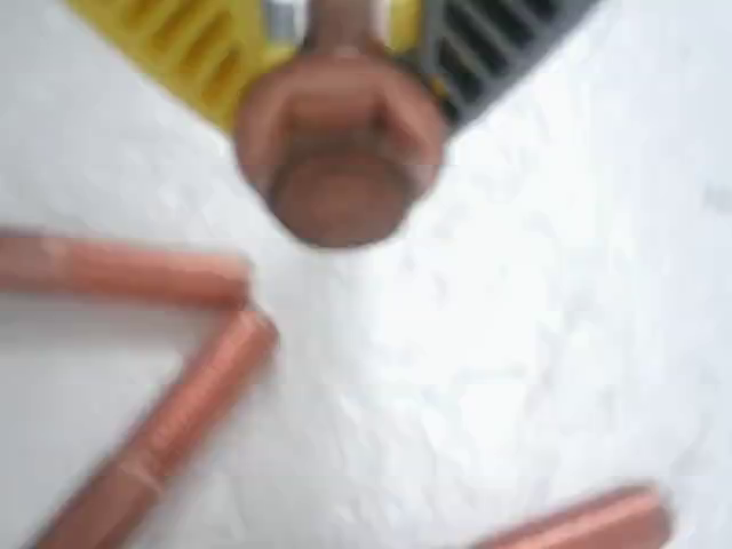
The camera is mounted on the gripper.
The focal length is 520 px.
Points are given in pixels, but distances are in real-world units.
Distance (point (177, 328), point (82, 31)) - 9 cm
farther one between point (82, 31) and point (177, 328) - Point (177, 328)
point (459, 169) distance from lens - 16 cm
